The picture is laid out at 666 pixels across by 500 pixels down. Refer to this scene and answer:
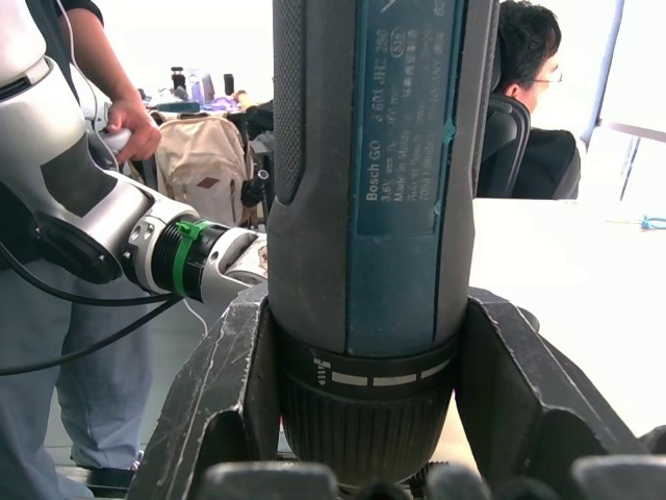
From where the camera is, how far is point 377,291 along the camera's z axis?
6.6cm

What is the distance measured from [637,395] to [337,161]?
0.29m

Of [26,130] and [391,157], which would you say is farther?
[26,130]

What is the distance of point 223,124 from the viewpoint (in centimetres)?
121.2

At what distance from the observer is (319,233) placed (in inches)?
2.56

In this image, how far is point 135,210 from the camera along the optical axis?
10.71 inches

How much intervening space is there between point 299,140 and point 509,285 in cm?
37.6

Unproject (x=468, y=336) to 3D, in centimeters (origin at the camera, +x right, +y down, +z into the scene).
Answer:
(2.5, 1.7, 7.7)

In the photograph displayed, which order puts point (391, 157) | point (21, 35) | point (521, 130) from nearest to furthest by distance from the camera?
point (391, 157)
point (21, 35)
point (521, 130)

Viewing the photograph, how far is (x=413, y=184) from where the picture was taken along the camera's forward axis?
6.1 cm

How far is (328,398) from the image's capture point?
7.4 cm

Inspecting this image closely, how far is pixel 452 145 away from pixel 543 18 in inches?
38.48

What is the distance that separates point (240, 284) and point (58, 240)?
0.13 m

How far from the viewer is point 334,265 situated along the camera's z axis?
0.07 meters

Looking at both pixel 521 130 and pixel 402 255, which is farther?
pixel 521 130

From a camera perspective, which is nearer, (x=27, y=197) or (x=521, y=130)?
(x=27, y=197)

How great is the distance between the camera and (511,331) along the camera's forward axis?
6.8 cm

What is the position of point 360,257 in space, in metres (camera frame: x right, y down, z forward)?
(0.004, 0.002, 0.064)

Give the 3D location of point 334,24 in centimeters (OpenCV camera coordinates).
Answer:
(0.0, -3.1, 5.7)

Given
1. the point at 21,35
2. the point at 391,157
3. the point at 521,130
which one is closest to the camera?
the point at 391,157

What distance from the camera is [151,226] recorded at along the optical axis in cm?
25.7

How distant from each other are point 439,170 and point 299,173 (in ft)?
0.07
